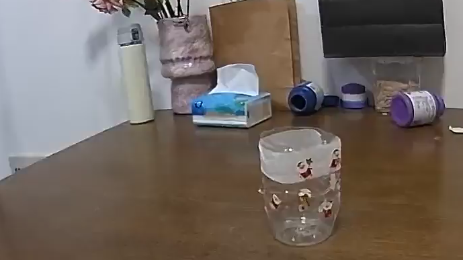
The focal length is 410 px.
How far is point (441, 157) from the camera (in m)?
0.54
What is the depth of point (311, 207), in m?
0.34
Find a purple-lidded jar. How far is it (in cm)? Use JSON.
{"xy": [412, 107], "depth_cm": 66.7}
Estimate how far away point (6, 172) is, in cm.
157.3
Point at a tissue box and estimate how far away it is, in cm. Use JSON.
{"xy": [222, 110], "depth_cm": 80.8}
